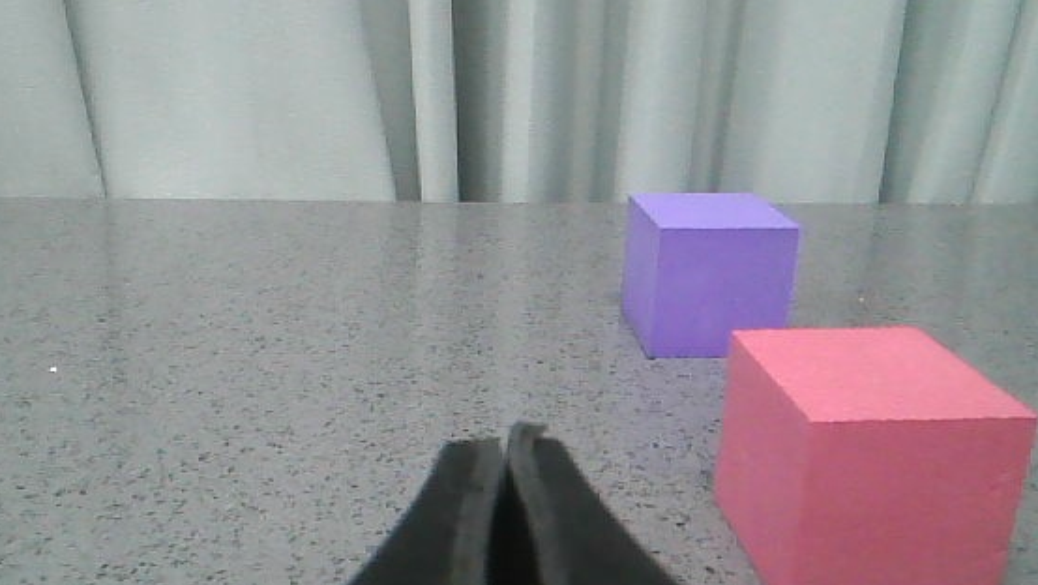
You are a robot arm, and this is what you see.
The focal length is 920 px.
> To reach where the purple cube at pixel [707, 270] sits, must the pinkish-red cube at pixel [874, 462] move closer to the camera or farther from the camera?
farther
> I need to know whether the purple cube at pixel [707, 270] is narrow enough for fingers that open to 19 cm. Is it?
yep
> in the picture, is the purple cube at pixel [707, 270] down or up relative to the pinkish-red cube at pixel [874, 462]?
up
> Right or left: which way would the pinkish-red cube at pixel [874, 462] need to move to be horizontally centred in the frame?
left
